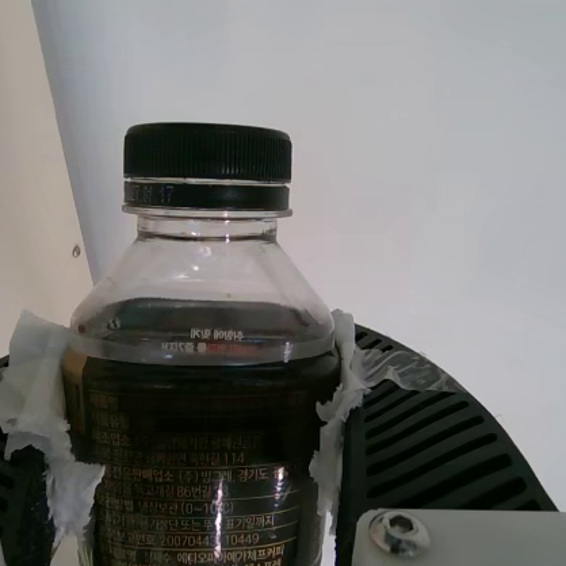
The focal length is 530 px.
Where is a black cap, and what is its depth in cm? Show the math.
Position in the image: (165, 149)
Endpoints: (206, 209), (208, 123)
Size in the image = √((208 − 206)² + (209 − 123)²) = 86 px
True size ≈ 1.5 cm
Distance = focal length × true size / size in the image = 530 × 1.5 / 86 = 9.2 cm
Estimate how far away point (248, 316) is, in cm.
9.8
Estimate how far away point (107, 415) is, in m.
0.093
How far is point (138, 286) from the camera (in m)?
0.102
